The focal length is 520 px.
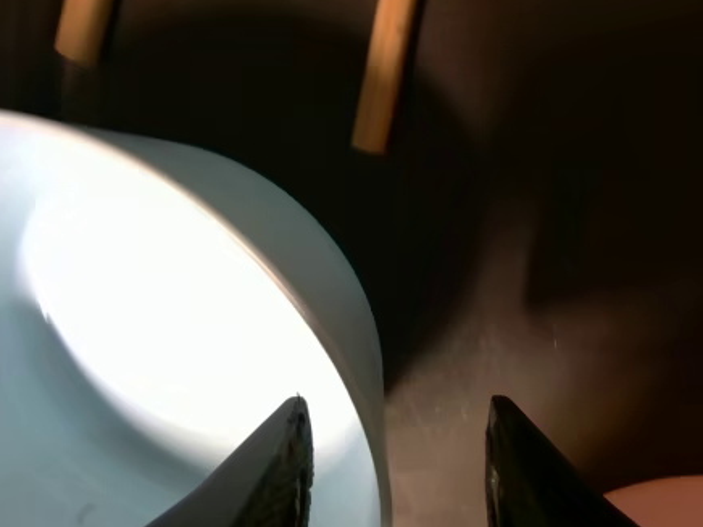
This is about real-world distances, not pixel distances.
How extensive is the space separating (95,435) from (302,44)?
0.390 ft

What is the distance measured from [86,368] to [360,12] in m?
0.115

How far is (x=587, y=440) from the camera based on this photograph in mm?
118

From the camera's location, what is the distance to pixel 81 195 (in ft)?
0.410

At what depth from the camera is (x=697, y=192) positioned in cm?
9.4

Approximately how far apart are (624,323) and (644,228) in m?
0.021

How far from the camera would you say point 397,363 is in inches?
4.89

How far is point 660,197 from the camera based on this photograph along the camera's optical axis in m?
0.096

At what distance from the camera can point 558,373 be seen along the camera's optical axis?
114mm

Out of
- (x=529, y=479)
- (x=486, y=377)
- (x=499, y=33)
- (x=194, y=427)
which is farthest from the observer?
(x=194, y=427)

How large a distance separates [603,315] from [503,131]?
0.146 ft

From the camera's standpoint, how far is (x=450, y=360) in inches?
4.74

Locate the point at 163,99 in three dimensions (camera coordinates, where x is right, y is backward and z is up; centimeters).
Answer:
(-4.0, -11.6, 3.6)

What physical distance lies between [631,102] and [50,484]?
16.3cm

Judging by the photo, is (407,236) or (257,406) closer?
(407,236)

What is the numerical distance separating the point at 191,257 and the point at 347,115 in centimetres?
5.0

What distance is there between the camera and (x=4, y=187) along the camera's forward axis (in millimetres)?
115

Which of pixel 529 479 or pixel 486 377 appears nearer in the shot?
pixel 529 479

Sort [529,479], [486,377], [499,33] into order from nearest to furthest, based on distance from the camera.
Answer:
1. [529,479]
2. [499,33]
3. [486,377]

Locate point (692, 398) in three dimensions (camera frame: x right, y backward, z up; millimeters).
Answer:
(74, -108, -30)

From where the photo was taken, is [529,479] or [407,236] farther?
[407,236]

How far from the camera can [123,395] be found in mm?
146

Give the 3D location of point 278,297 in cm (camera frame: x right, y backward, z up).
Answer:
(-1.7, -12.4, -0.8)
